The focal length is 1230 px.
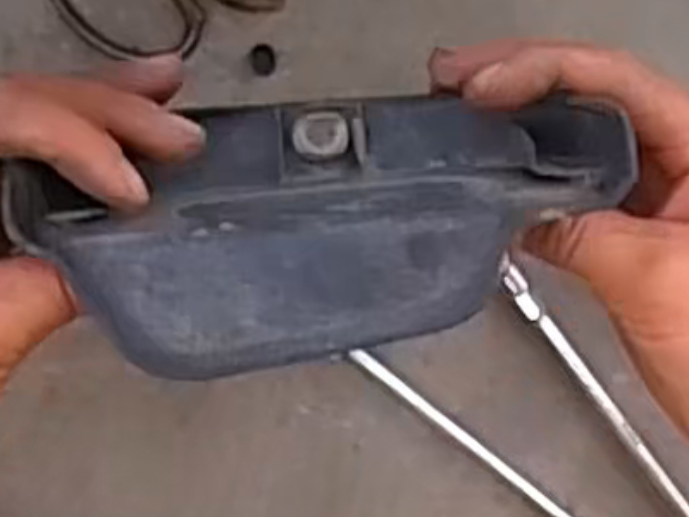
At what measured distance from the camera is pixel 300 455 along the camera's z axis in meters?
0.544

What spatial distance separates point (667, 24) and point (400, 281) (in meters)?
0.264

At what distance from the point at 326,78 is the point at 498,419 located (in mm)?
168

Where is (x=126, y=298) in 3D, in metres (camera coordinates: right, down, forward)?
(-0.056, 0.011, 0.320)

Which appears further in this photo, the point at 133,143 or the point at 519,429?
the point at 519,429

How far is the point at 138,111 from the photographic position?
1.077 ft

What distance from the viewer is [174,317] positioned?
0.322 meters

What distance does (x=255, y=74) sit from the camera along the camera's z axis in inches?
21.56

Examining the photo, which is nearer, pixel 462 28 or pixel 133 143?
pixel 133 143

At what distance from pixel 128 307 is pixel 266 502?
0.809 feet

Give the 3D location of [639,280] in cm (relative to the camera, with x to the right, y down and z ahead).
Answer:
(8.1, 0.6, 33.0)

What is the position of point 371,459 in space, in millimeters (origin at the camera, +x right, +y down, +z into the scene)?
(12, 89, 539)

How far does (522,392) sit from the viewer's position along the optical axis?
0.531m

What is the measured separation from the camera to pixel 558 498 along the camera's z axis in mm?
529

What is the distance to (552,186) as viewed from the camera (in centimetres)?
33.1

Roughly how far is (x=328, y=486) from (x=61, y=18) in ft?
0.786

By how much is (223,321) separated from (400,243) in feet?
0.166

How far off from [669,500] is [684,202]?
22.1 cm

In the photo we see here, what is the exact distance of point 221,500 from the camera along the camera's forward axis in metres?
0.547

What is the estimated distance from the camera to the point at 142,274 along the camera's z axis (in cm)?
31.9
